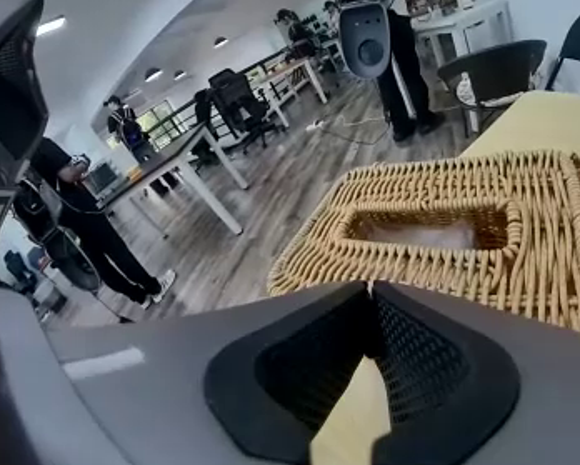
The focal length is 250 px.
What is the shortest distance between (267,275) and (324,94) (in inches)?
119.36

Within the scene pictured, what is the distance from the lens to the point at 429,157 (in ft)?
4.391

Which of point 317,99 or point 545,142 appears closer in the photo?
point 545,142

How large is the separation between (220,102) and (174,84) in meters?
3.924

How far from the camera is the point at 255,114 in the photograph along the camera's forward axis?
9.462 feet

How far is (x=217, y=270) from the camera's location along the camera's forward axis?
1.804 m

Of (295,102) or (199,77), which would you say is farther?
(199,77)

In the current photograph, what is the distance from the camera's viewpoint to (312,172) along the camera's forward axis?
2011 mm

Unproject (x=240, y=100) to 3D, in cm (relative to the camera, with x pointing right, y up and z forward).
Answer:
(-65.6, 149.9, 279.4)

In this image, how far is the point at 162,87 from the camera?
219.55 inches

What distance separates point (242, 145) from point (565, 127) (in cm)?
367.2

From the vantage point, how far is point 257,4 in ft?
11.662

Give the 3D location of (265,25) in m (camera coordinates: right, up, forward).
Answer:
(-0.722, 3.734, 3.823)

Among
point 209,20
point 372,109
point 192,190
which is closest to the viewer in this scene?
point 372,109

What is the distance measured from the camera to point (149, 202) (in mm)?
4314

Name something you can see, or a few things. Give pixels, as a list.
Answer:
- wicker box [549, 244]

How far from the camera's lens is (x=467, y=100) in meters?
0.857

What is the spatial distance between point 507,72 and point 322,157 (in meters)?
1.612
